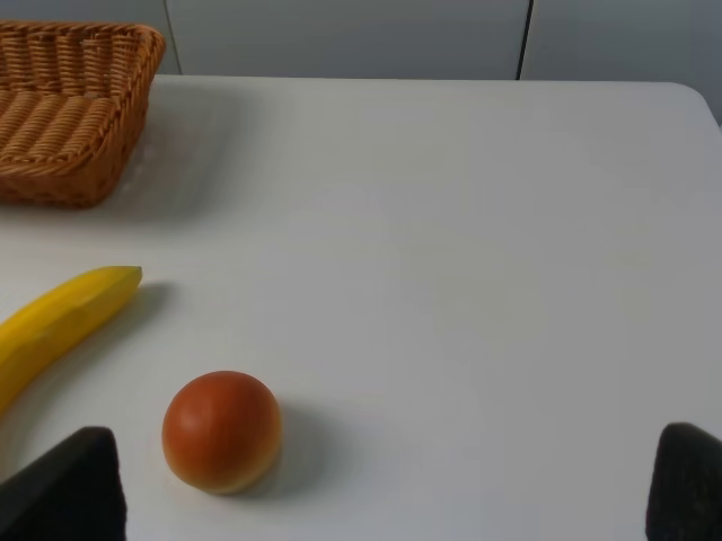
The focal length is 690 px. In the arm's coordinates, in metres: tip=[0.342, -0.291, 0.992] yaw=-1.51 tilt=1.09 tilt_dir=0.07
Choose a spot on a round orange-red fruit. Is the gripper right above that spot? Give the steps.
Round orange-red fruit: pixel (222, 431)
Going straight down, the gripper lands: below the picture
Error right in the picture ≈ -0.072 m
Error up in the picture ≈ 0.109 m
Picture right, in the arm's axes = (cos(yaw), sin(yaw)) = (cos(-1.51), sin(-1.51)) = (0.061, -0.998)
Picture up, in the arm's axes = (-sin(yaw), cos(yaw)) = (0.998, 0.061)
Move = error right · picture right + error up · picture up = -0.072 · (0.061, -0.998) + 0.109 · (0.998, 0.061) = (0.104, 0.079) m
Target = tip + move = (0.342, -0.291) + (0.104, 0.079) = (0.446, -0.212) m
Length of the move = √(0.104² + 0.079²) = 0.131 m
Lined up (within 0.02 m)? 0.131 ≥ 0.02, so no
